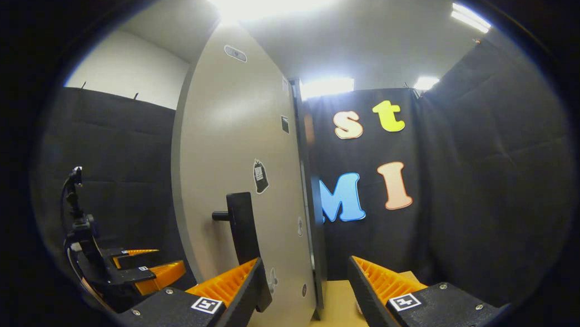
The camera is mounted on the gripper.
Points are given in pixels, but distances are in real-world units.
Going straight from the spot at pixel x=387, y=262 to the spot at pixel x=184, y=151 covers 106.3 centimeters.
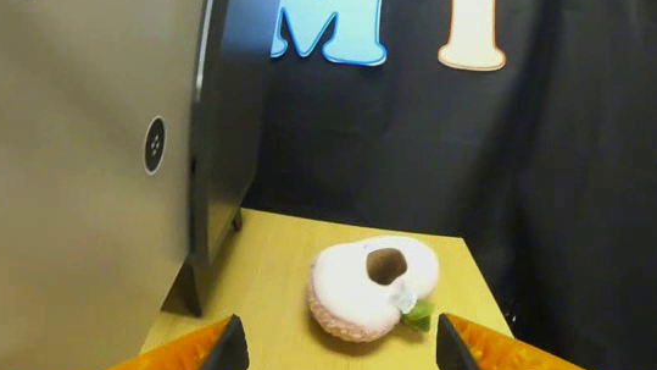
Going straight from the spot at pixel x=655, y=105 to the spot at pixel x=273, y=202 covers 87.3 centimeters.
